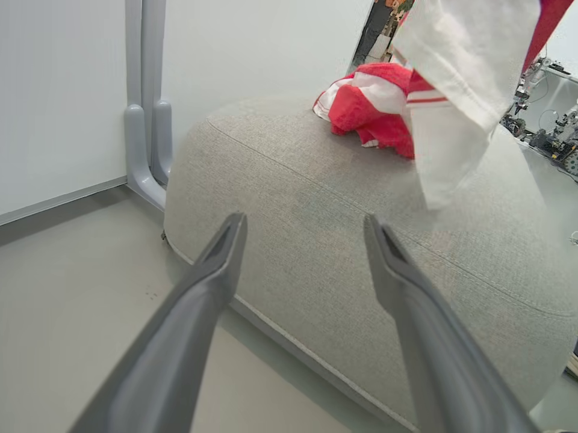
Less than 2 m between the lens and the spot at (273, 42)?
Yes
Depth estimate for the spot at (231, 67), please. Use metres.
Approx. 0.724 m
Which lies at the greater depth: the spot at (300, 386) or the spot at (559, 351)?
The spot at (300, 386)
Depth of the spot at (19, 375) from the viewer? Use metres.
Approx. 0.381 m
